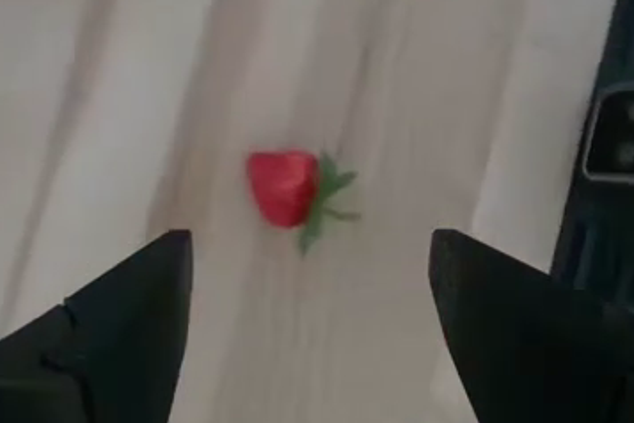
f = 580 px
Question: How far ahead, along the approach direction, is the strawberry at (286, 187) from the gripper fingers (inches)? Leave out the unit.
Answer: 4.3

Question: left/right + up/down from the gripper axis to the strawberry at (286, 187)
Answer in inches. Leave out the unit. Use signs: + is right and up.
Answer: (-0.1, -1.2)

